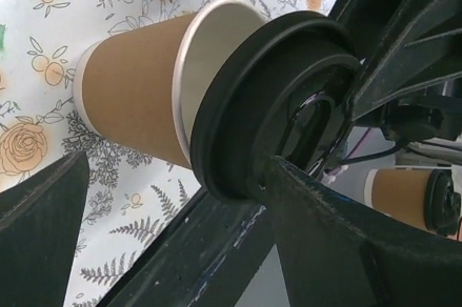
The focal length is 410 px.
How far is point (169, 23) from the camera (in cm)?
19.2
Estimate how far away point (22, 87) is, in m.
0.213
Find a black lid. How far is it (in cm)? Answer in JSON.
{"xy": [286, 79], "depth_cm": 14.2}
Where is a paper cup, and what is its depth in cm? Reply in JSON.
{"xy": [141, 83], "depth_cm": 18.3}
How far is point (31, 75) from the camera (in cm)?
21.6
